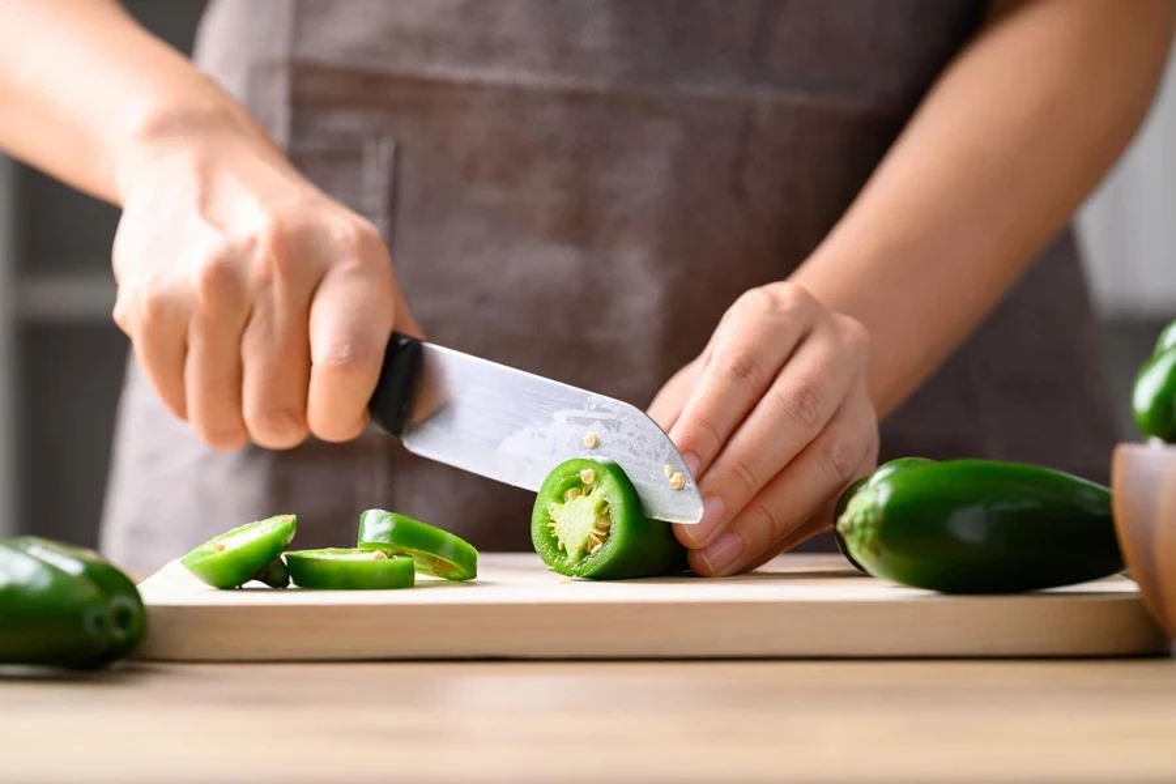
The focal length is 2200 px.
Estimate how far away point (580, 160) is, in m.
0.987
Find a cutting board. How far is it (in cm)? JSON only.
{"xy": [639, 617], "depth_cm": 67.1}
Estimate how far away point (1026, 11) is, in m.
0.971
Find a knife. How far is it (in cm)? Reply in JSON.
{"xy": [520, 425], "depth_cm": 81.8}
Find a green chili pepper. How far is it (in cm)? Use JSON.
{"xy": [983, 528], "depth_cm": 68.7}
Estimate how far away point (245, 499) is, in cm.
98.0
